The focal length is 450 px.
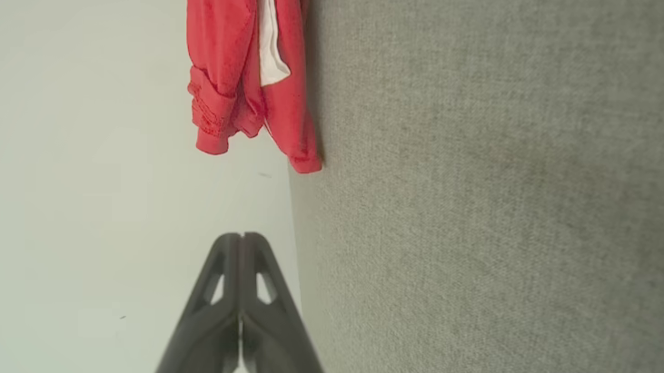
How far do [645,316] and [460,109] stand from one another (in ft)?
0.284

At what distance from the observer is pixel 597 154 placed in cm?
12.9

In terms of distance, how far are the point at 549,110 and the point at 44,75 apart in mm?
503

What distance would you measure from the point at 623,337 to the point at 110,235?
55.3 centimetres

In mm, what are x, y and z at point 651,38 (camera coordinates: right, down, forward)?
(71, -33, 112)

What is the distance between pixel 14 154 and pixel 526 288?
1.769 feet

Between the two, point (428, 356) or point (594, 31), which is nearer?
point (594, 31)

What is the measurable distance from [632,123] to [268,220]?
52.9 cm

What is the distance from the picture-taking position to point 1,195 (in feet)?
1.578

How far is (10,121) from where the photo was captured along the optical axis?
0.459m

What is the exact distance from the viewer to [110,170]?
1.701 feet

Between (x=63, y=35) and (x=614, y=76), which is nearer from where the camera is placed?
(x=614, y=76)

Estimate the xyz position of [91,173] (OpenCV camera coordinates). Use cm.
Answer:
(-29.4, -1.6, 51.2)

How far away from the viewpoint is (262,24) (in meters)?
0.236

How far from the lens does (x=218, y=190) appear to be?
578 mm

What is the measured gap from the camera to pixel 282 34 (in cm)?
23.8

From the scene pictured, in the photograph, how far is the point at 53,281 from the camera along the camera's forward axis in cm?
53.5

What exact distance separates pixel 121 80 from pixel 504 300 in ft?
1.523

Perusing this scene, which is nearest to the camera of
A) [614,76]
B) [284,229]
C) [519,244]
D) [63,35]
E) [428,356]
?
[614,76]

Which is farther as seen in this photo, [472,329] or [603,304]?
[472,329]

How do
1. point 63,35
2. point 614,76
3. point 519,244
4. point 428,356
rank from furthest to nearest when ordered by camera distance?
point 63,35 > point 428,356 > point 519,244 > point 614,76

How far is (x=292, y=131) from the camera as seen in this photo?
0.864 feet

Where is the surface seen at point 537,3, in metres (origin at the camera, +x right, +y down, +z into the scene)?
(0.057, -0.052, 0.138)
